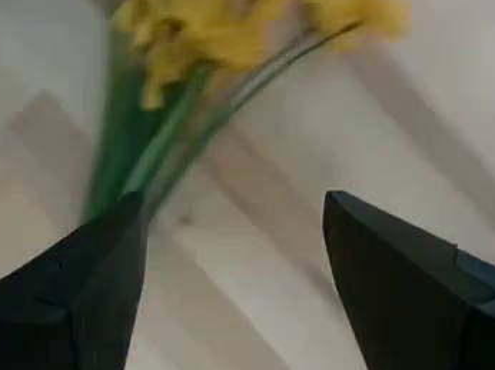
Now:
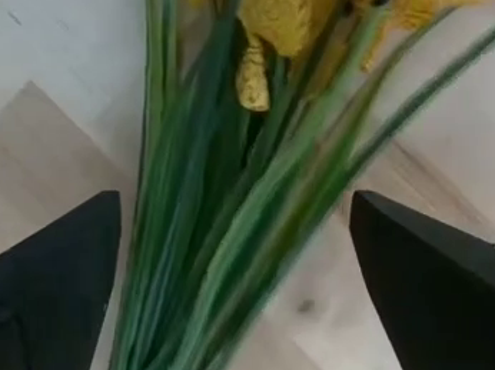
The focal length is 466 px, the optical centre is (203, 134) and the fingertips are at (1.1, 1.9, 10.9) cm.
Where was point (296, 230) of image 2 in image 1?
[178, 173]
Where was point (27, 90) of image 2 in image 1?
[43, 93]
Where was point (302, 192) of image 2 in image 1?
[181, 150]
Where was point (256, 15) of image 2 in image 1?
[154, 63]
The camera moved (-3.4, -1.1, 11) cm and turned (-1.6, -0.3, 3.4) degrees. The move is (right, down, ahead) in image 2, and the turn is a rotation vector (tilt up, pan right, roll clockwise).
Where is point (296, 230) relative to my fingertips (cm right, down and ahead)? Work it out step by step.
Same point in image 1: (178, 173)
Lens distortion: small
Corrected for the turn = (178, 173) rotated by (1.6, 0.3, -3.4) degrees = (182, 161)
Shift in x = 182 - 296 = -114 px
Pixels from centre = 182 - 203 = -21 px
Depth = (focal length · move right - pixels from centre · move ahead) / shift = (466 · (-3.4) - (-21) · 11) / (-114) = (-1584.4 - (-231)) / (-114) = -1353.4 / (-114) = 11.9 cm
Right of the camera = (x - centre x) · depth / focal length = (296 - 203) · 11.9 / 466 = 2.4 cm
Down from the camera = (y - centre y) · depth / focal length = (230 - 134) · 11.9 / 466 = 2.5 cm
Offset = (right, down, depth) - fingertips = (2.4, 2.5, 11.9) - (1.1, 1.9, 10.9) = (1.3, 0.6, 1.0) cm
Is that point where the fingertips would close? maybe
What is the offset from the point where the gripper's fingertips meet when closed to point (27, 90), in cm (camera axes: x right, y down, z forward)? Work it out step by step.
Same point in image 1: (43, 93)
Lens distortion: small, but the parallax is too slight for a reliable depth
Depth by eye ≈ 12.6 cm
Right of the camera = (x - centre x) · depth / focal length = (27 - 203) · 12.6 / 466 = -4.8 cm
Down from the camera = (y - centre y) · depth / focal length = (90 - 134) · 12.6 / 466 = -1.2 cm
Offset = (right, down, depth) - fingertips = (-4.8, -1.2, 12.6) - (1.1, 1.9, 10.9) = (-5.9, -3.1, 1.7) cm
Is that point where the fingertips would close? no
